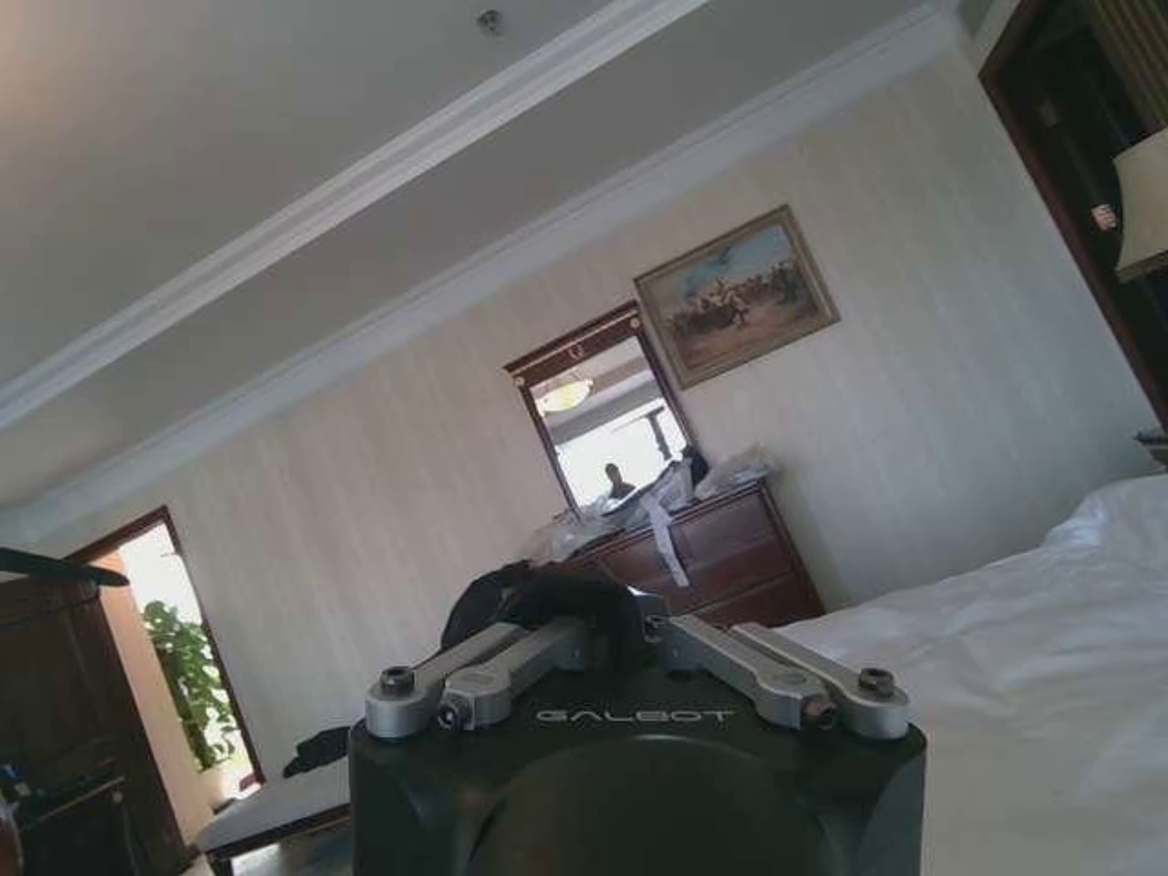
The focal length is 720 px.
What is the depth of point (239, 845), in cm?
322.4
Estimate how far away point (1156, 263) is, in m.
1.857
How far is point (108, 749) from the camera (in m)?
4.204
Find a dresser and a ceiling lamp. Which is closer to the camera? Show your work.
Dresser: at (732, 542), depth ≈ 294.9 cm
Ceiling lamp: at (1150, 227), depth ≈ 184.9 cm
Comparison: 184.9 < 294.9
Answer: ceiling lamp
